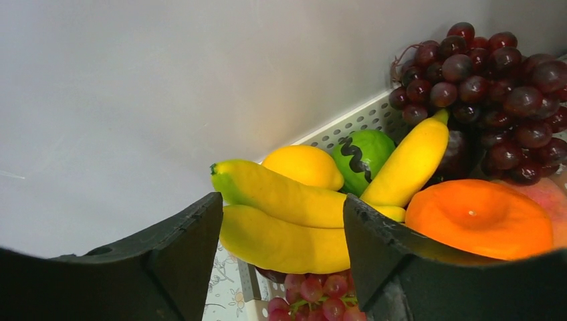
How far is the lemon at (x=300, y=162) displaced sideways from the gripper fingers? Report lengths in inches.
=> Right: 0.7 in.
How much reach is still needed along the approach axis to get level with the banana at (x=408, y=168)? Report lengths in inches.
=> 2.5 in.
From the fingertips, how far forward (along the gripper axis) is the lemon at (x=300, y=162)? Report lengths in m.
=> 0.097 m.
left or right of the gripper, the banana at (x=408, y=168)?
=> Right.
